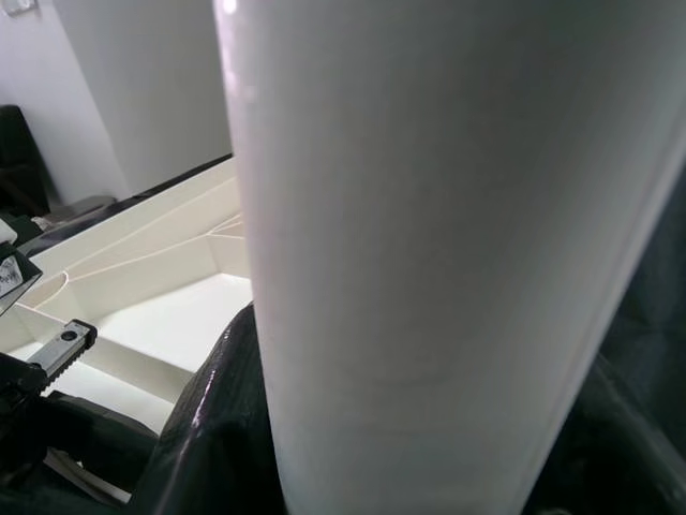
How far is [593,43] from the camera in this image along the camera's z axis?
0.039 meters

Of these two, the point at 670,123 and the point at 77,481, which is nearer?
the point at 670,123

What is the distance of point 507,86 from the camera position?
1.60 inches

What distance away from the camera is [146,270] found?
329 millimetres

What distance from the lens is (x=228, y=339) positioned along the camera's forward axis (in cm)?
6.9

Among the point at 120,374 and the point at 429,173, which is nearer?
the point at 429,173

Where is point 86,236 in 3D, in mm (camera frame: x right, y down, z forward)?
(-199, -13, 338)

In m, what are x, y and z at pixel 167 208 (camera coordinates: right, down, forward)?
(-0.159, -0.041, 0.398)

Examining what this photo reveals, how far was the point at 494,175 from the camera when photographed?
45 mm

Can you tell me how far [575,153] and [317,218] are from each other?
0.028m

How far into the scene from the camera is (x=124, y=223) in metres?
0.366

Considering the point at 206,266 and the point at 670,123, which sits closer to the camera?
the point at 670,123

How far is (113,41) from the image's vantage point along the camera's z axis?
86.1 centimetres

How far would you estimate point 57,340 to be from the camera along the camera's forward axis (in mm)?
185

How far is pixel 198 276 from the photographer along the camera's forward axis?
34.8 centimetres

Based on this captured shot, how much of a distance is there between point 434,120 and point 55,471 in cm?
20.7

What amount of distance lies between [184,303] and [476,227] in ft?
1.007

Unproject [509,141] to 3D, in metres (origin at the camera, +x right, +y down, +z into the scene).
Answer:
(0.017, -0.011, 0.043)

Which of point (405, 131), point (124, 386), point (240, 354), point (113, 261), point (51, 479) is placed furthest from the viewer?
point (113, 261)

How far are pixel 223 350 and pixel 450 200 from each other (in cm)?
4.2

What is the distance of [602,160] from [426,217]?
0.019 meters

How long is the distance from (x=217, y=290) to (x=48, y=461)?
0.169 meters

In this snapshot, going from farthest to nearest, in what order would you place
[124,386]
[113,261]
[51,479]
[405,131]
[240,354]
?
[113,261] > [124,386] > [51,479] > [240,354] > [405,131]
